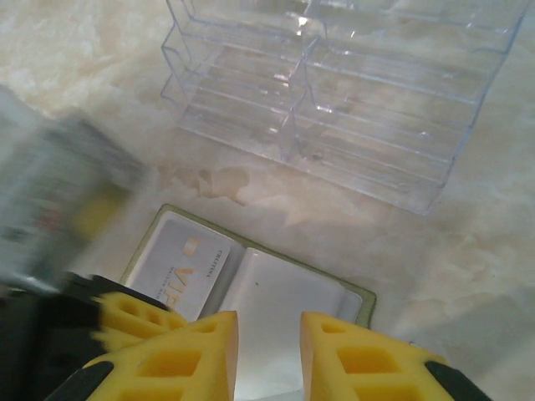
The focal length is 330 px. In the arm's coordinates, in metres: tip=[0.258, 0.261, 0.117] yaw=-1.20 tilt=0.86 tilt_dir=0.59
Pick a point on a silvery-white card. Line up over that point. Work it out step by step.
Silvery-white card: at (177, 269)
Spot straight below the gripper: (314, 331)
Gap right in the image ≈ -0.085 m
Gap up in the image ≈ 0.038 m
Image right, in the arm's axes = (cos(yaw), sin(yaw)) = (cos(-1.20), sin(-1.20)) = (0.362, -0.932)
Image up, in the arm's axes = (-sin(yaw), cos(yaw)) = (0.932, 0.362)
Move = gap right · image right + gap up · image up = -0.085 · (0.362, -0.932) + 0.038 · (0.932, 0.362) = (0.005, 0.093) m
Goal = tip + move = (0.258, 0.261) + (0.005, 0.093) = (0.263, 0.354) m
Length of the move = √(0.005² + 0.093²) = 0.093 m
Lined up already (within 0.02 m)? 0.093 ≥ 0.02, so no
